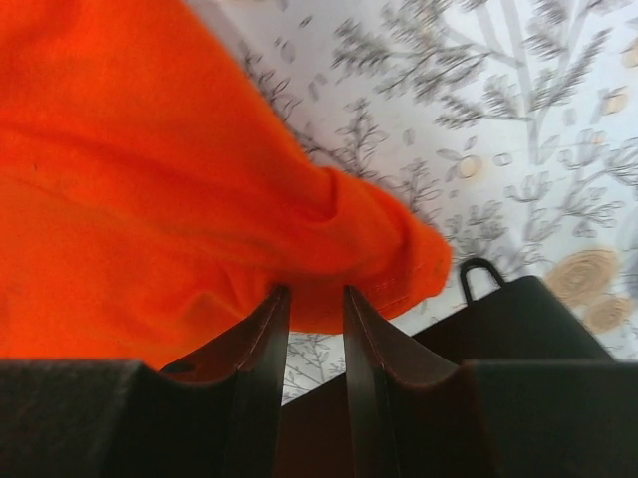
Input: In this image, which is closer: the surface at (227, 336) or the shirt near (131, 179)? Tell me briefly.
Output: The surface at (227, 336).
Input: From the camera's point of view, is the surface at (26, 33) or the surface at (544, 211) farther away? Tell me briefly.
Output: the surface at (544, 211)
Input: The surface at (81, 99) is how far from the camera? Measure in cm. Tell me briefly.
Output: I'd estimate 11.6 centimetres.
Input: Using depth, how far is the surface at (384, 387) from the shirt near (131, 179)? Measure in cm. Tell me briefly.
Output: Around 11.0 centimetres.
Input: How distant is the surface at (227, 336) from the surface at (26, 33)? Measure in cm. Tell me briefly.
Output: It comes to 9.9 centimetres.
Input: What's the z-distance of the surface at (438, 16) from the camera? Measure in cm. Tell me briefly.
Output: Looks like 11.6 centimetres.
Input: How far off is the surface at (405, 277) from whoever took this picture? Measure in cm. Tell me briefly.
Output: Roughly 15.8 centimetres from the viewpoint.
